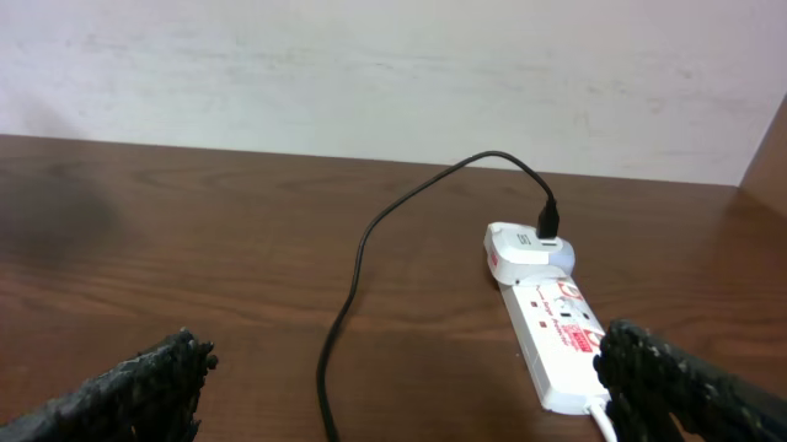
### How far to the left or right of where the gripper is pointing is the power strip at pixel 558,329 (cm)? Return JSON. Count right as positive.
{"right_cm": 12.5}

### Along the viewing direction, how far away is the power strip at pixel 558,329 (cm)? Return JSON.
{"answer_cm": 29.6}

